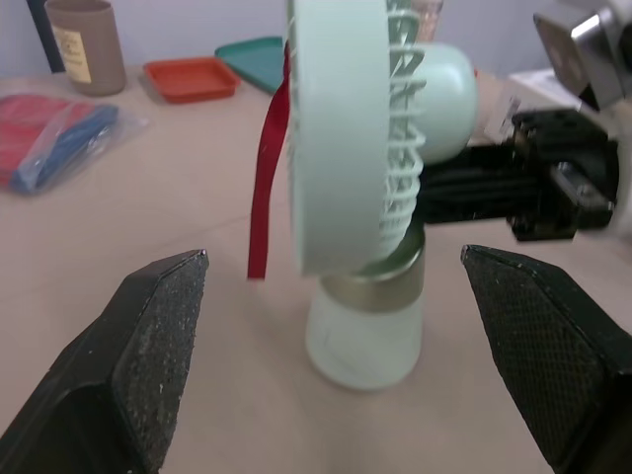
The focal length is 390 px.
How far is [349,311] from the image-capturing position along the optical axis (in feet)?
0.733

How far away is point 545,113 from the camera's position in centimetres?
18.4

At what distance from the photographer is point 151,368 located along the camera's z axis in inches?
2.57

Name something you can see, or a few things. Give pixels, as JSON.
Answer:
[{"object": "red ribbon", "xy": [268, 177]}]

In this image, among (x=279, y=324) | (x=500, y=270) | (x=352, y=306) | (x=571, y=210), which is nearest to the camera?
(x=500, y=270)

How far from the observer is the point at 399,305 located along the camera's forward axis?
0.221m

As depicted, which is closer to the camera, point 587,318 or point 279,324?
point 587,318

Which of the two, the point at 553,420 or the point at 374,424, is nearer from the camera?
the point at 553,420

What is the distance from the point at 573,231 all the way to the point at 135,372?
0.551ft

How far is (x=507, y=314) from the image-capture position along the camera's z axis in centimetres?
8.1

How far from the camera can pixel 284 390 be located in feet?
0.800

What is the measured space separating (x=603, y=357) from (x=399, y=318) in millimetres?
174

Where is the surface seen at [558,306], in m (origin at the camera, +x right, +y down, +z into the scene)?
(0.042, 0.012, 0.066)

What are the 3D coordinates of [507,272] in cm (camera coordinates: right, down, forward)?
(4.1, 0.8, 8.2)

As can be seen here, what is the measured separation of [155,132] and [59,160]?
0.125m

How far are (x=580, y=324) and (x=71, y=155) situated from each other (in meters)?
0.424

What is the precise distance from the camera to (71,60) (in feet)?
1.506

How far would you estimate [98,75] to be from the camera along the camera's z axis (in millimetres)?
468
